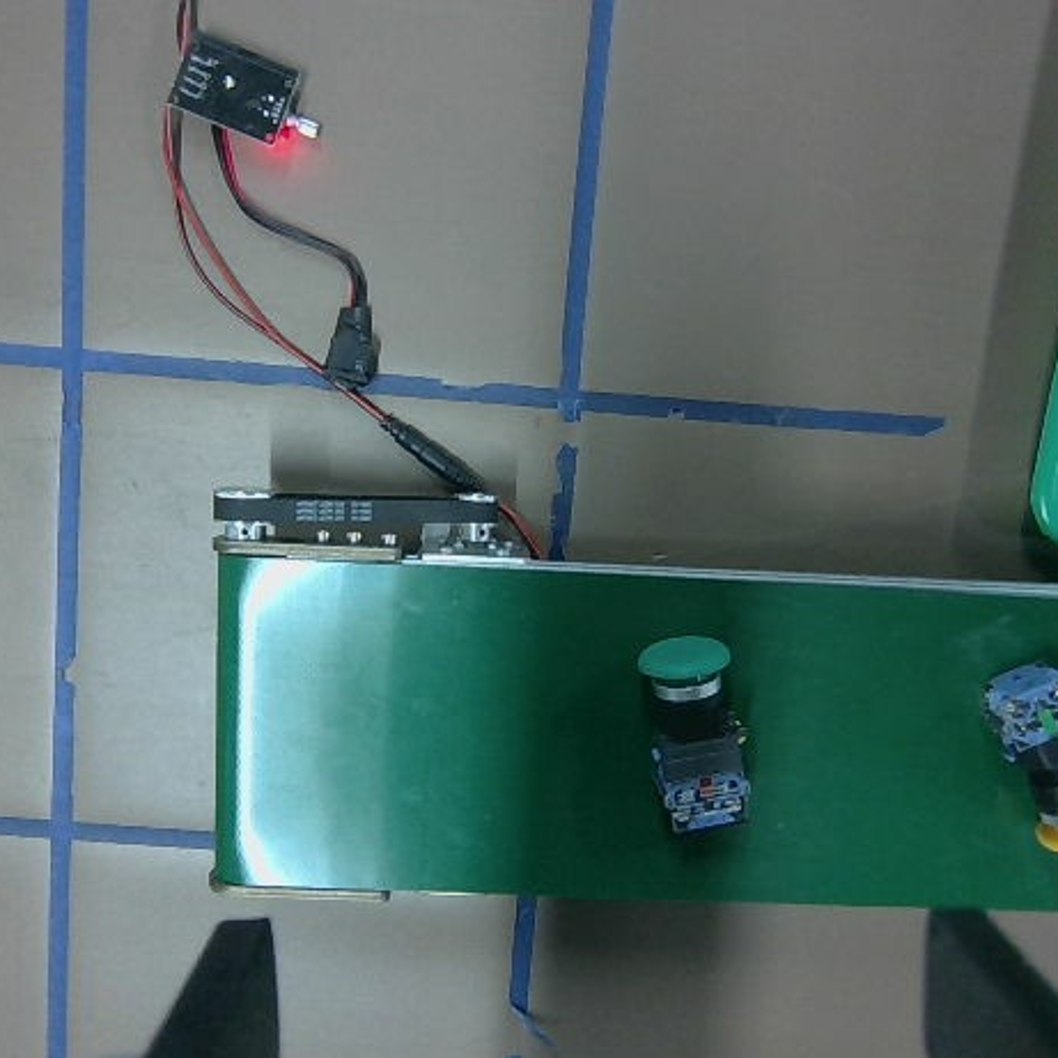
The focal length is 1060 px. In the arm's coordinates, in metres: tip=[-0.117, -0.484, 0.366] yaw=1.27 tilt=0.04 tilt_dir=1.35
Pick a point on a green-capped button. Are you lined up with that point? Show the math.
Green-capped button: at (689, 659)
Spot straight below the gripper: (519, 612)
Error right in the image ~ 0.074 m
Error up in the image ~ -0.022 m
Image right, in the arm's axes = (cos(yaw), sin(yaw)) = (cos(1.27), sin(1.27)) = (0.296, 0.955)
Image up, in the arm's axes = (-sin(yaw), cos(yaw)) = (-0.955, 0.296)
Move = error right * image right + error up * image up = 0.074 * (0.296, 0.955) + (-0.022) * (-0.955, 0.296) = (0.043, 0.064) m
Goal = tip + move = (-0.117, -0.484) + (0.043, 0.064) = (-0.074, -0.420) m
Distance to move = sqrt(0.043**2 + 0.064**2) = 0.077 m
Lined up (within 0.02 m)? 0.077 >= 0.02, so no
